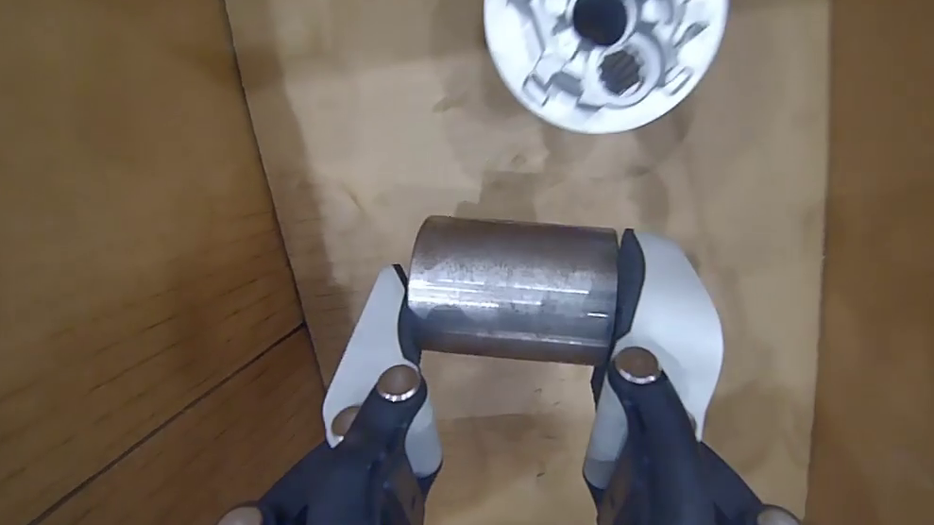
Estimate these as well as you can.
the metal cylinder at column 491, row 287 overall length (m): 0.049
